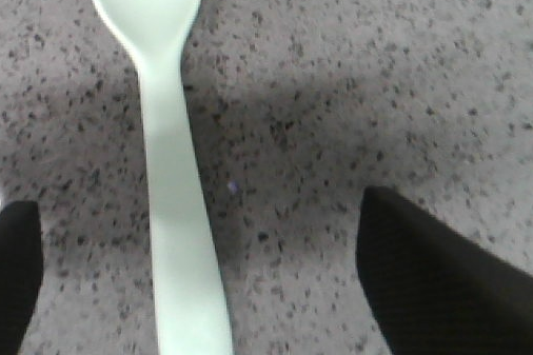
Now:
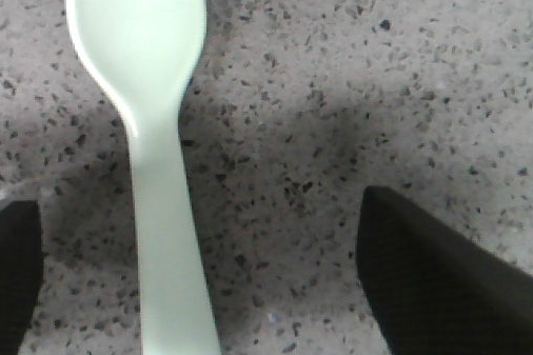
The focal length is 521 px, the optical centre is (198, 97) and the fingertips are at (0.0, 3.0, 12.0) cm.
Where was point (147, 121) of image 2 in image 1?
[155, 69]
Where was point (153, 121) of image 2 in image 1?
[159, 67]
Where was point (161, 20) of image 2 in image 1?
out of view
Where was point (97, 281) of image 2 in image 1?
[113, 205]
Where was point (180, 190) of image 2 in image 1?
[183, 131]
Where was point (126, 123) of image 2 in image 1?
[138, 70]
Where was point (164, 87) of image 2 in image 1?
[169, 38]
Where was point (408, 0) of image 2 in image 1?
out of view
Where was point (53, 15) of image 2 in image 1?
out of view
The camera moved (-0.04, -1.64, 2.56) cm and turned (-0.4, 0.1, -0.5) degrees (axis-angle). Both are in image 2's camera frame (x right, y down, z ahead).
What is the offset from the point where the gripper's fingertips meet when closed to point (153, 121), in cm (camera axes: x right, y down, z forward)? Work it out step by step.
Same point in image 1: (159, 67)
Lens distortion: small
With the camera's turn undone = (159, 67) rotated by (0.4, -0.1, 0.5) degrees = (158, 63)
Disparity in y = 63 − 121 = -58 px
Pixels from centre = 63 − 97 = -34 px
Depth = (focal length × move down − pixels from centre × move ahead) ÷ disparity = (521 × (-1.64) − (-34) × 2.56) ÷ (-58) = (-854.44 − (-87.04)) ÷ (-58) = -767.4 ÷ (-58) = 13.2 cm
Right of the camera = (x − centre x) × depth ÷ focal length = (153 − 198) × 13.2 ÷ 521 = -1.1 cm
Down from the camera = (y − centre y) × depth ÷ focal length = (121 − 97) × 13.2 ÷ 521 = 0.6 cm
Offset = (right, down, depth) − fingertips = (-1.1, 0.6, 13.2) − (0.0, 3.0, 12.0) = (-1.1, -2.4, 1.2) cm
Between the fingers? no
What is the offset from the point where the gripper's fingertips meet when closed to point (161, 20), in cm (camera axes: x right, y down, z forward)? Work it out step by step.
Same point in image 1: out of view, so can't triangulate
Depth by eye ≈ 12.5 cm
Right of the camera = (x − centre x) × depth ÷ focal length = (161 − 198) × 12.5 ÷ 521 = -0.9 cm
Down from the camera = (y − centre y) × depth ÷ focal length = (20 − 97) × 12.5 ÷ 521 = -1.8 cm
Offset = (right, down, depth) − fingertips = (-0.9, -1.8, 12.5) − (0.0, 3.0, 12.0) = (-0.9, -4.8, 0.5) cm
Between the fingers? no
